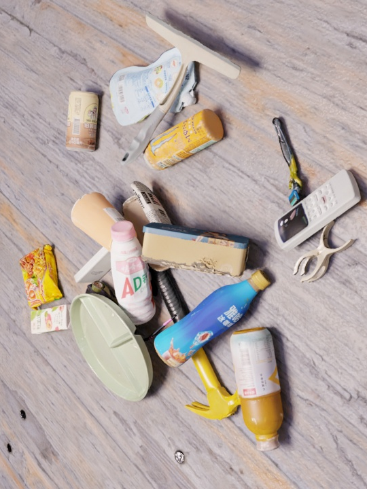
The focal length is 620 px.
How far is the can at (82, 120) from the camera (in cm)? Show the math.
Endpoints: (84, 91), (80, 150)
Real size ≈ 11.9 cm
Size in the image = √((84 - 80)² + (150 - 91)²) = 59 px
Distance = focal length × real size / size in the image = 620 × 11.9 / 59 = 125.1 cm
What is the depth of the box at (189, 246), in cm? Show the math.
Endpoints: (143, 242), (246, 258)
Real size ≈ 16.9 cm
Size in the image = √((246 - 143)² + (258 - 242)²) = 104 px
Distance = focal length × real size / size in the image = 620 × 16.9 / 104 = 100.8 cm
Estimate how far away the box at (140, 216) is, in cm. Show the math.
Endpoints: (131, 195), (168, 268)
Real size ≈ 14.6 cm
Size in the image = √((168 - 131)² + (268 - 195)²) = 82 px
Distance = focal length × real size / size in the image = 620 × 14.6 / 82 = 110.4 cm
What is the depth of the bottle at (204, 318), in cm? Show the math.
Endpoints: (160, 357), (265, 275)
Real size ≈ 22.0 cm
Size in the image = √((265 - 160)² + (357 - 275)²) = 133 px
Distance = focal length × real size / size in the image = 620 × 22.0 / 133 = 102.6 cm
